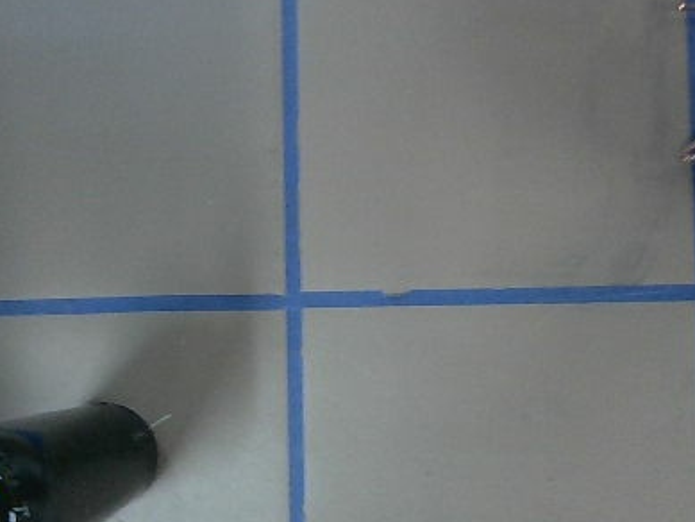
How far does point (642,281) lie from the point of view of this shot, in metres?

About 0.485 metres

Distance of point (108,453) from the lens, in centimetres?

About 43.9 centimetres

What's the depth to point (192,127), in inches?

About 20.4 inches

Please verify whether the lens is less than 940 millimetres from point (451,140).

Yes

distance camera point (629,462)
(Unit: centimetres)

About 48.1 centimetres

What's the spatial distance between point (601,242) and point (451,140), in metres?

About 0.109 metres

